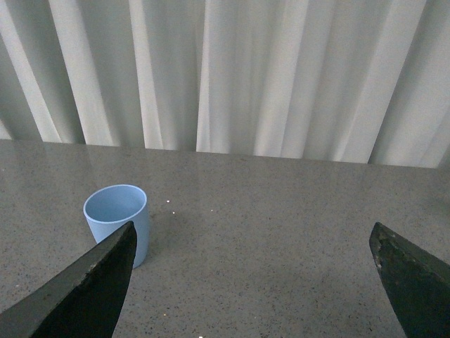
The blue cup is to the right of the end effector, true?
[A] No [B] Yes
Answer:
A
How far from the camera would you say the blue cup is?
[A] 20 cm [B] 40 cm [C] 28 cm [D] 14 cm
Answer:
B
